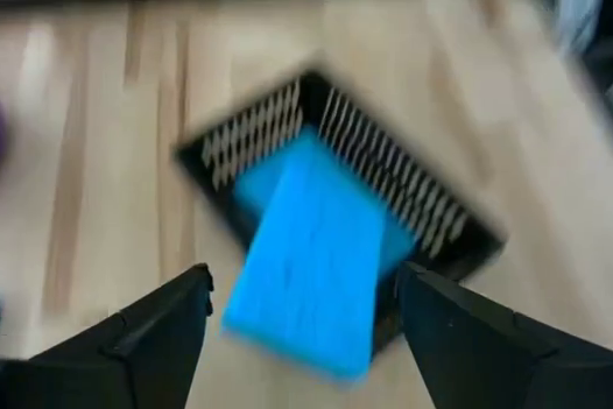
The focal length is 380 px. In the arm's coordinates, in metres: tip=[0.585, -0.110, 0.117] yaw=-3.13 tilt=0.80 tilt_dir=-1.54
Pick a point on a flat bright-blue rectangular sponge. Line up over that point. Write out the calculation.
Flat bright-blue rectangular sponge: at (310, 262)
Where the gripper would land: (299, 312)
Gap right in the picture ≈ 0.006 m
Gap up in the picture ≈ 0.024 m
Picture right, in the arm's axes = (cos(yaw), sin(yaw)) = (cos(-3.13), sin(-3.13)) = (-1.000, -0.012)
Picture up, in the arm's axes = (-sin(yaw), cos(yaw)) = (0.012, -1.000)
Move = gap right × picture right + gap up × picture up = 0.006 × (-1.000, -0.012) + 0.024 × (0.012, -1.000) = (-0.006, -0.024) m
Target = tip + move = (0.585, -0.110) + (-0.006, -0.024) = (0.579, -0.134) m
Distance to move = √((-0.006)² + (-0.024)²) = 0.025 m
Lined up before moving (within 0.02 m)? 0.025 ≥ 0.02, so no
